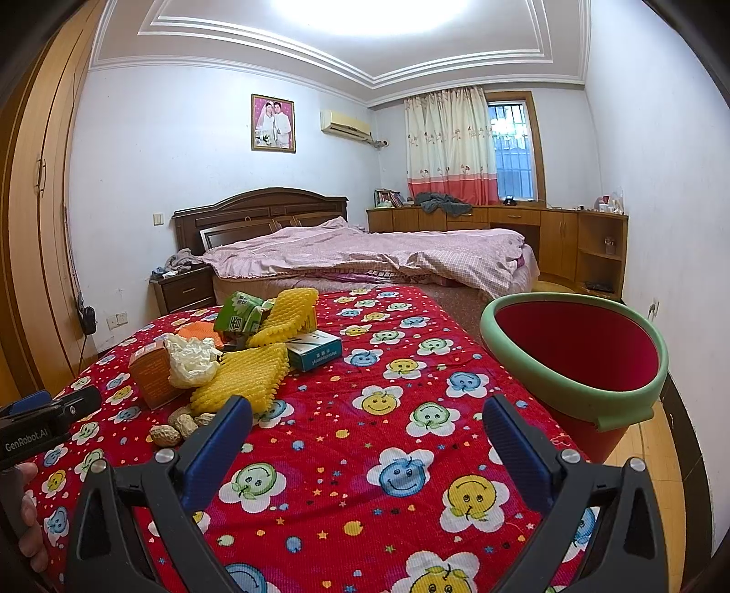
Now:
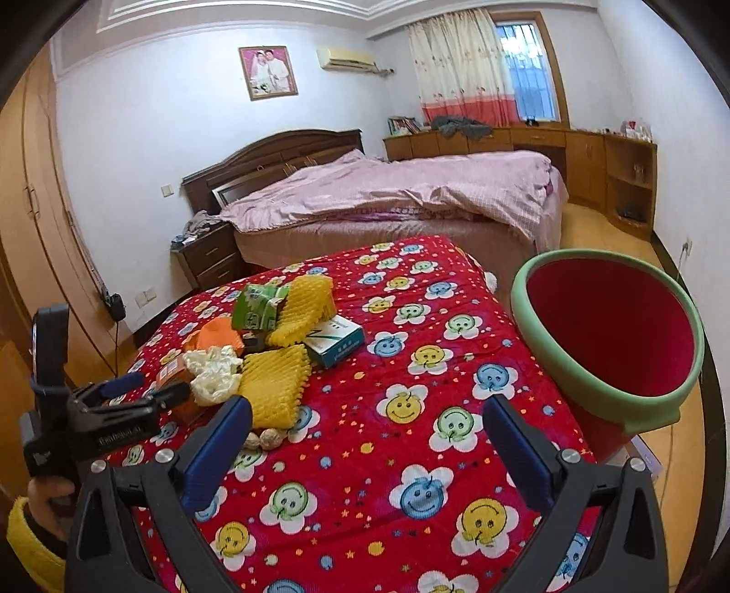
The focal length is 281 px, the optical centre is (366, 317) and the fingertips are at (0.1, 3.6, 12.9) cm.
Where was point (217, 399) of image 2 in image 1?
[192, 378]
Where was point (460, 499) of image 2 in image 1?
[443, 477]
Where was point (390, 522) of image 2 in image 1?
[369, 500]
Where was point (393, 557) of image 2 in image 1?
[374, 537]
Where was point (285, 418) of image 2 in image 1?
[261, 399]
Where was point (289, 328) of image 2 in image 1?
[273, 329]
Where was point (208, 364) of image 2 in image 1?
[189, 346]
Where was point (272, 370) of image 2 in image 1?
[251, 363]
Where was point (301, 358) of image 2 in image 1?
[282, 354]
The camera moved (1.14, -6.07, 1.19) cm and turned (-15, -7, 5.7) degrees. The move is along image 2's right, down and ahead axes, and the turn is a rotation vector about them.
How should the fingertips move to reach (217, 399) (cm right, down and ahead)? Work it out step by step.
Match in image 1: (192, 378)
Lens distortion: noticeable, but triangulation still works here
Corrected for the turn = (192, 378) rotated by (15, 7, -5.7) degrees = (243, 316)
Parallax in y = 316 - 399 = -83 px
Pixels from centre = 316 - 317 = -1 px
Depth = (focal length × move down - pixels from centre × move ahead) / parallax = (281 × (-6.07) - (-1) × 1.19) / (-83) = (-1705.67 - (-1.19)) / (-83) = -1704.48 / (-83) = 20.5 cm
Right of the camera ≈ -12.5 cm
Down from the camera ≈ 6.9 cm
From the fingertips = (right, down, depth) - fingertips = (-12.5, 6.9, 20.5) - (0.1, 3.6, 12.9) = (-12.6, 3.3, 7.6) cm
Between the fingers? no
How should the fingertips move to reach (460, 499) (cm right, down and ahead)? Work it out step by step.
Match in image 1: (443, 477)
Lens distortion: too large to triangulate
Depth by eye ≈ 13.2 cm
Right of the camera ≈ 5.5 cm
Down from the camera ≈ 10.7 cm
From the fingertips = (right, down, depth) - fingertips = (5.5, 10.7, 13.2) - (0.1, 3.6, 12.9) = (5.4, 7.1, 0.3) cm
Between the fingers? no
